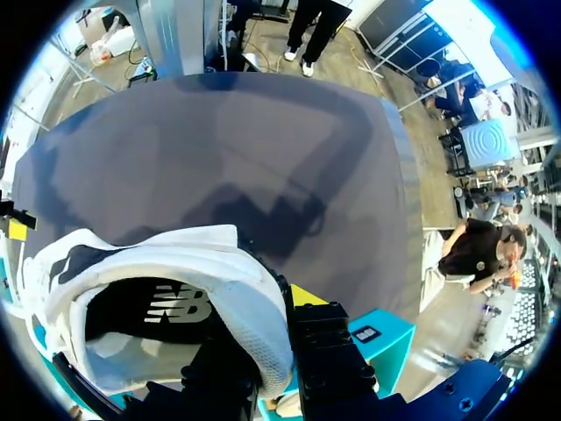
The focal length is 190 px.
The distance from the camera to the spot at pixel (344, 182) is 399 mm.
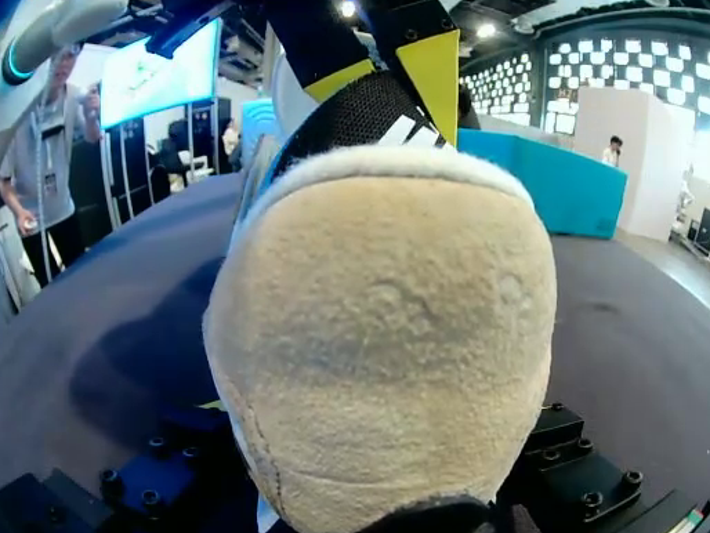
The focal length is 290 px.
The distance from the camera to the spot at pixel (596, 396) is 118 mm.
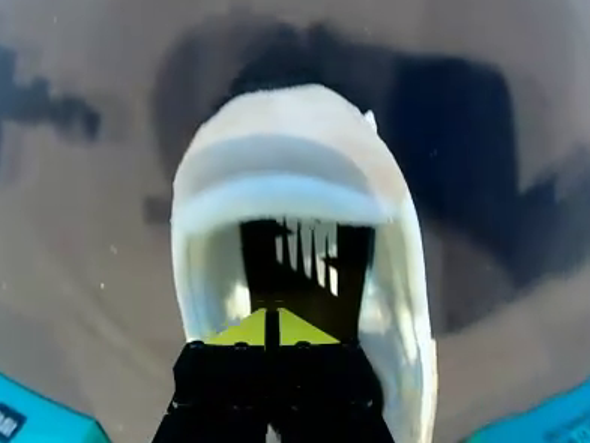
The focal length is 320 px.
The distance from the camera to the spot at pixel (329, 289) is 145 mm.
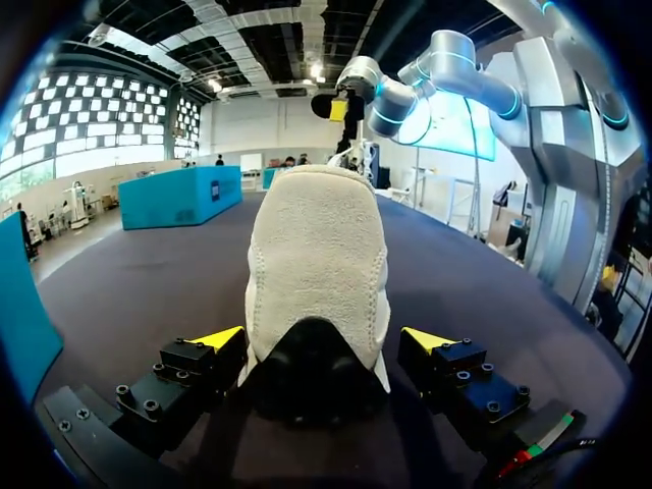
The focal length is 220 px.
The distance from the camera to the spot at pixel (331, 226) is 70 mm.
